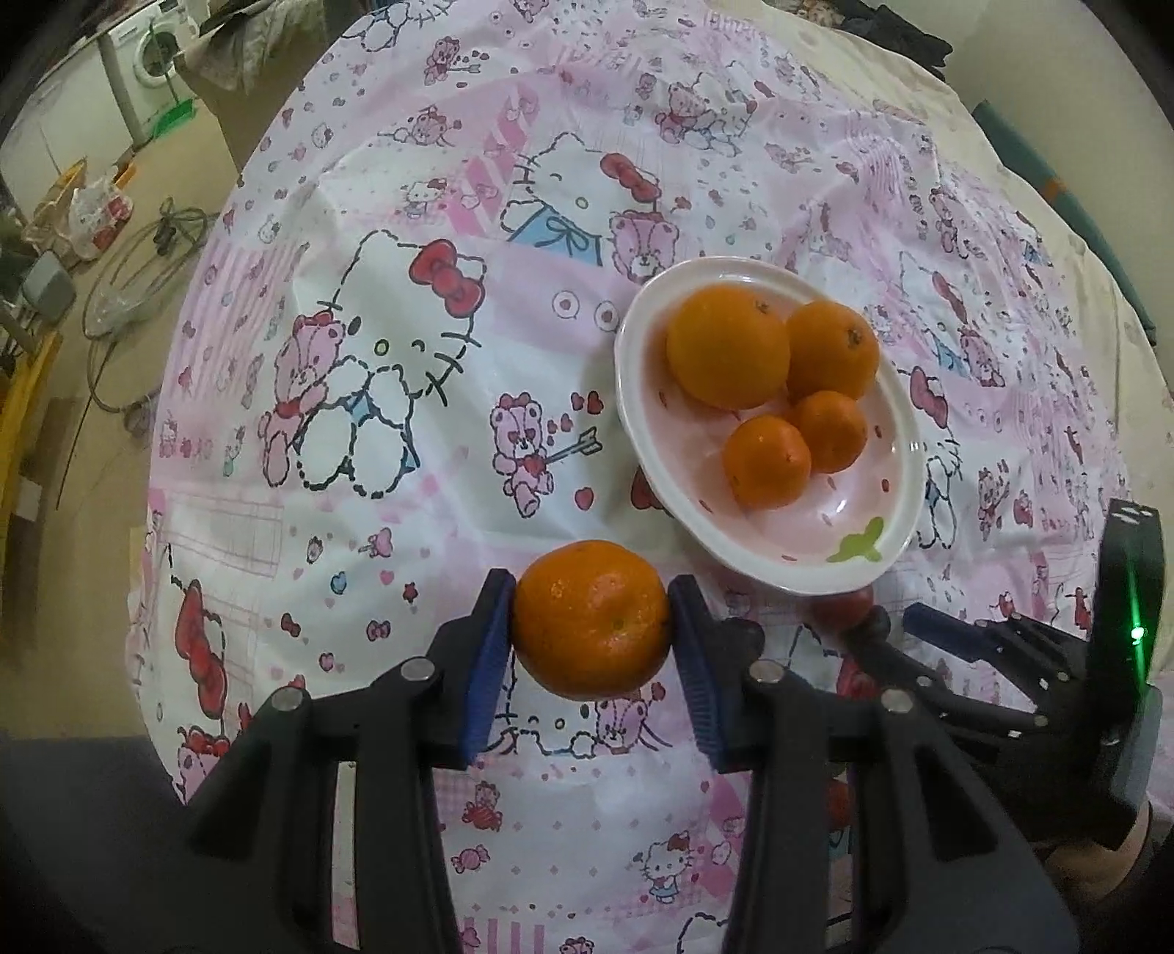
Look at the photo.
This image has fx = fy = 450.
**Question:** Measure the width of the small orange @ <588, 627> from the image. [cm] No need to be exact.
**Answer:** 4 centimeters

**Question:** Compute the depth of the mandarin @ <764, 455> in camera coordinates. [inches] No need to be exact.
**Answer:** 7 inches

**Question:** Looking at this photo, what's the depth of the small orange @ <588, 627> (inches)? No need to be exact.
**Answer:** 4 inches

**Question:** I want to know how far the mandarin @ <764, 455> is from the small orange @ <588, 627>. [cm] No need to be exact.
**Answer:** 13 centimeters

